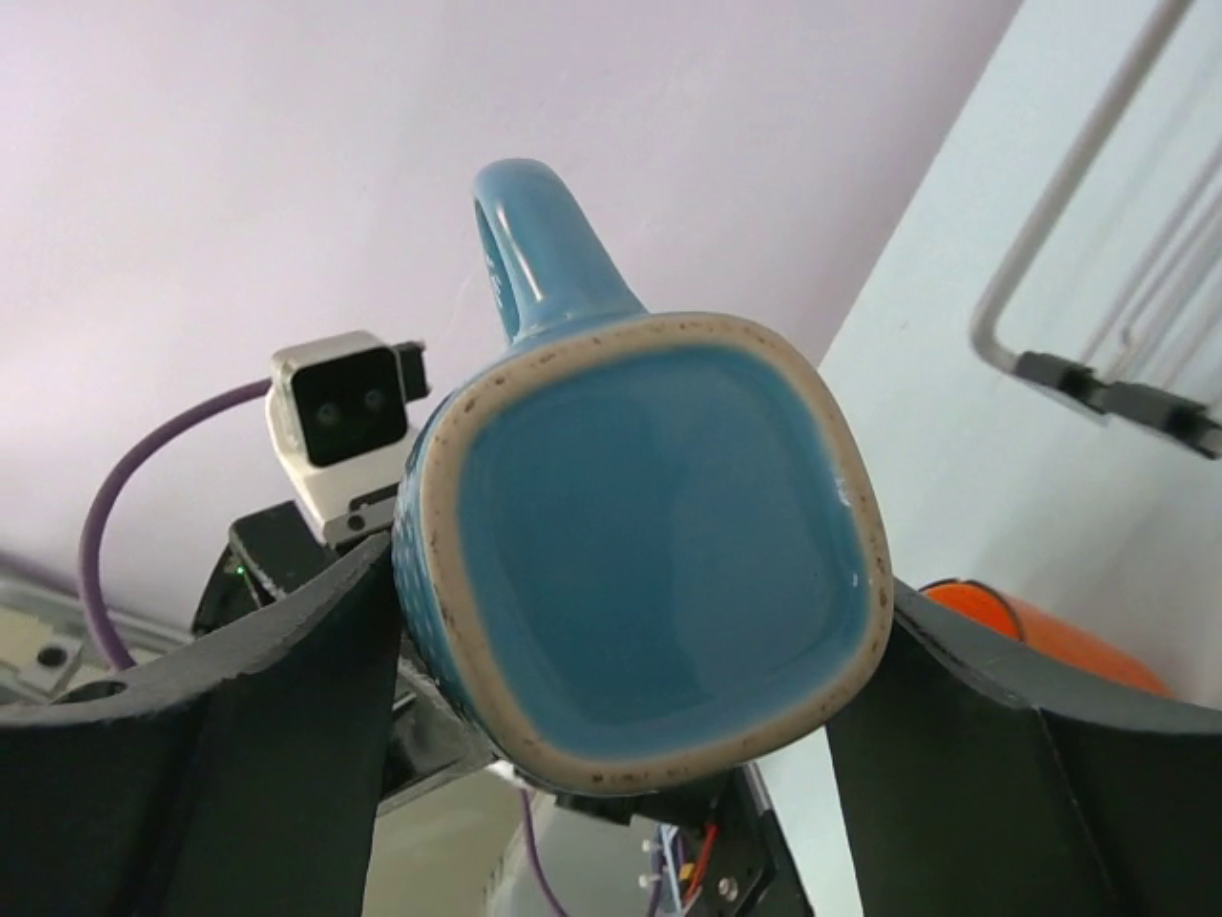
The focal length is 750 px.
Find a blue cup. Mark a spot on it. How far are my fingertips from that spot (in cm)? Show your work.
Where the fingertips would meet: at (613, 547), depth ≈ 14.9 cm
Blue cup: at (642, 564), depth ≈ 8.1 cm
Forward = object depth − fingertip depth = 8.1 − 14.9 = -6.8 cm
Right of the fingertips ≈ 0.4 cm
Down from the fingertips ≈ -0.6 cm
Straight-line distance = √(forward² + right² + down²) = √((-6.8)² + 0.4² + (-0.6)²) = 6.8 cm
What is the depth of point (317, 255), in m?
0.689
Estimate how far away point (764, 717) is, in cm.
7.9
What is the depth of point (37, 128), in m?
0.628
